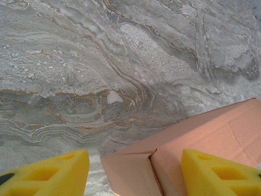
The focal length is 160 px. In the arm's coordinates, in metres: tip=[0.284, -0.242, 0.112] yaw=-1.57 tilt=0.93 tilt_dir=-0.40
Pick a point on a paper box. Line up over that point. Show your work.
Paper box: pixel (195, 139)
Where the gripper would land: (93, 160)
Offset right in the picture ≈ 0.045 m
Offset up in the picture ≈ 0.013 m
Picture right, in the arm's axes = (cos(yaw), sin(yaw)) = (cos(-1.57), sin(-1.57)) = (0.001, -1.000)
Picture up, in the arm's axes = (-sin(yaw), cos(yaw)) = (1.000, 0.001)
Move = offset right * picture right + offset up * picture up = 0.045 * (0.001, -1.000) + 0.013 * (1.000, 0.001) = (0.013, -0.045) m
Goal = tip + move = (0.284, -0.242) + (0.013, -0.045) = (0.297, -0.287) m
Distance to move = sqrt(0.013^2 + (-0.045)^2) = 0.047 m
Lined up before moving (within 0.02 m)? 0.047 >= 0.02, so no
